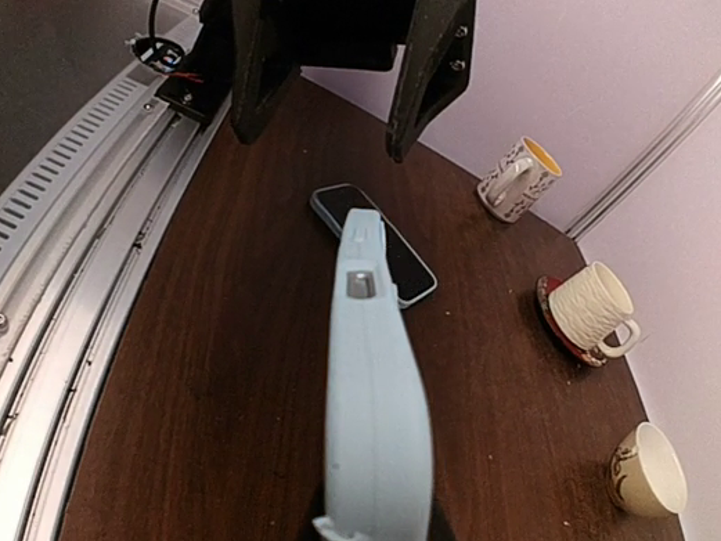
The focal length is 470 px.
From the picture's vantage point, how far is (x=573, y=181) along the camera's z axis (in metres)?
0.874

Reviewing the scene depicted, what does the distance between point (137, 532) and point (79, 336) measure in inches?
4.86

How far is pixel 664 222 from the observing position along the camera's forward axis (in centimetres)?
74.7

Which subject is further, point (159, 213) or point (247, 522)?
point (159, 213)

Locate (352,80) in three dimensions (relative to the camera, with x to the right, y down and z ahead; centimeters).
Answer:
(-1.4, -29.6, 69.5)

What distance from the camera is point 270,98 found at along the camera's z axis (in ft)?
0.652

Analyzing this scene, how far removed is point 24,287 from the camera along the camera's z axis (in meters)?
0.249

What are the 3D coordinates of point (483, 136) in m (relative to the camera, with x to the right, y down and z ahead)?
(0.221, -0.241, 0.802)

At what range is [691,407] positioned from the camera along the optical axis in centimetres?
57.3

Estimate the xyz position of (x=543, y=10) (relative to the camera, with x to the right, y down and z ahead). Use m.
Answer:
(0.293, -0.418, 0.636)

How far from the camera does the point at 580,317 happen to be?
568 mm

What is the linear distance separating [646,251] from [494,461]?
598mm

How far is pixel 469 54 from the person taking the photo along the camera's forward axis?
0.627ft

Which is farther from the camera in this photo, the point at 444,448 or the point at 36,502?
the point at 444,448

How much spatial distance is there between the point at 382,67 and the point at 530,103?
63.6 centimetres

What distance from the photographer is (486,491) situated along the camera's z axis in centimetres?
35.7

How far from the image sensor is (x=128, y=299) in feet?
0.962

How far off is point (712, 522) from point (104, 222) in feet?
2.618

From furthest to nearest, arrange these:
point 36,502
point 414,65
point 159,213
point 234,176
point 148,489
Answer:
point 234,176
point 159,213
point 148,489
point 36,502
point 414,65

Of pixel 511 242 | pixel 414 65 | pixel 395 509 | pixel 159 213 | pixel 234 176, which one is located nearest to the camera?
pixel 395 509

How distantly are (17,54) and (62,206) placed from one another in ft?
0.712

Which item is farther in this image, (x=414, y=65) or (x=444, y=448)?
(x=444, y=448)

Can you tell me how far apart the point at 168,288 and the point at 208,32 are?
1.007 ft
